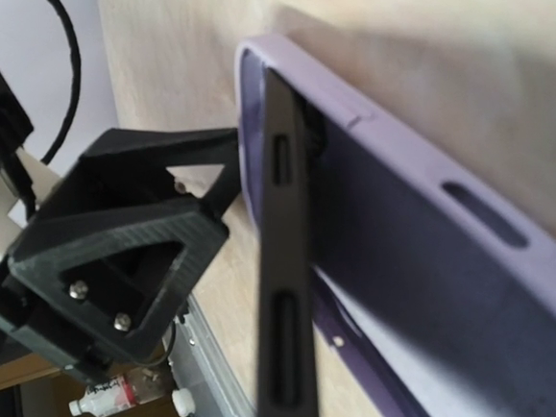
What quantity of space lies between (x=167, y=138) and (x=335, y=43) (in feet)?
0.29

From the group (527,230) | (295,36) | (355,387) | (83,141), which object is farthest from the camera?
(83,141)

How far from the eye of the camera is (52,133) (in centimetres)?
63.5

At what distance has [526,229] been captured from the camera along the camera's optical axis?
72mm

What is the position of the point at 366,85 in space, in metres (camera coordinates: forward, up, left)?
(0.112, 0.029, -0.021)

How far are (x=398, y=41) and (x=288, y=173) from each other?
3.7 centimetres

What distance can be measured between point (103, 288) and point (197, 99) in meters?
0.12

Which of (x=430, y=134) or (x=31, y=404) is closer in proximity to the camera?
(x=430, y=134)

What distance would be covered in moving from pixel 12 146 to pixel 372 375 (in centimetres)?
15.3

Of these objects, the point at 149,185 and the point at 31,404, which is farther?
the point at 31,404

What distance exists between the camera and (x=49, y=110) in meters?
0.62

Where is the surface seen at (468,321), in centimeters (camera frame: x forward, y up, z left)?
(9.3, -2.3, -3.8)

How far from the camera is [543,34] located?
65 mm

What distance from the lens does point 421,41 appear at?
9.0cm

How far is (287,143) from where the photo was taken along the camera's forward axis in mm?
97

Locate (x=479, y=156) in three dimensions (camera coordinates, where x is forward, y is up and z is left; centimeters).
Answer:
(8.5, 0.9, -3.7)

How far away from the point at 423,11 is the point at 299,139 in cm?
3.5

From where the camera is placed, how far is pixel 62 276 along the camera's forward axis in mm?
161

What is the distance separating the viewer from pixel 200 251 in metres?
0.15

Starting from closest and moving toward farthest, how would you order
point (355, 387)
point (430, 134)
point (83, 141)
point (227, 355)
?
point (430, 134) < point (355, 387) < point (227, 355) < point (83, 141)

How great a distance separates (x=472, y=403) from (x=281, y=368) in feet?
0.20

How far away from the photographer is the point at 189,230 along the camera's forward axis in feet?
0.48

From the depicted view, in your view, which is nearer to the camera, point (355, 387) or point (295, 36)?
point (295, 36)
